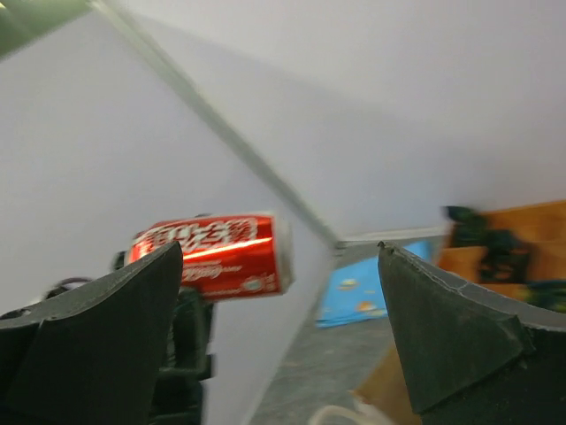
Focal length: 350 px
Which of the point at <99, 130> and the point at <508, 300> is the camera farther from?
The point at <99, 130>, by depth.
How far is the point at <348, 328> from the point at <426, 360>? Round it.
Looks like 72 centimetres.
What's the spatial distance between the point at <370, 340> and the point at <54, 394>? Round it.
About 72 centimetres, straight-line.
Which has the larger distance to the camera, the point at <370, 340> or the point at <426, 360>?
That would be the point at <370, 340>.
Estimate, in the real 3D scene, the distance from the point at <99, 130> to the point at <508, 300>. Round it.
Looks like 88 centimetres.
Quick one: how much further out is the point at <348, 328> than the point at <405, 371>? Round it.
Around 66 centimetres deeper.
